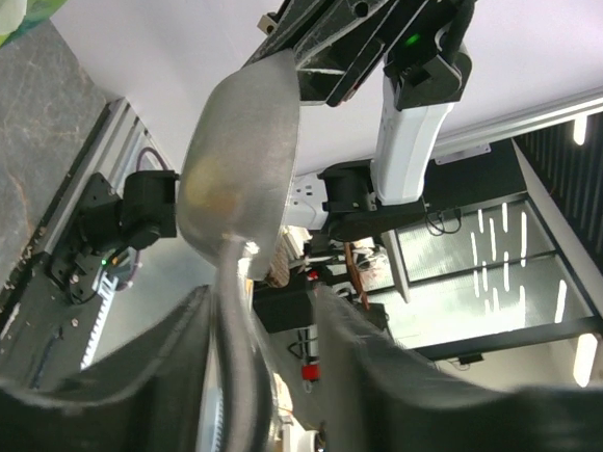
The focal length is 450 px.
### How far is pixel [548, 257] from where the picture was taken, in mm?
About 4282 mm from the camera.

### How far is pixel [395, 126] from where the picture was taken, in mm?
About 459 mm from the camera.

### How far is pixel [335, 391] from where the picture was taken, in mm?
About 95 mm from the camera.

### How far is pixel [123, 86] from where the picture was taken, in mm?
About 782 mm from the camera.

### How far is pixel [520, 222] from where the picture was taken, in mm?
About 4417 mm from the camera.

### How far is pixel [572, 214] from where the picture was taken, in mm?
About 4356 mm from the camera.

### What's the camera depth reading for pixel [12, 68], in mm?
Roughly 546 mm.

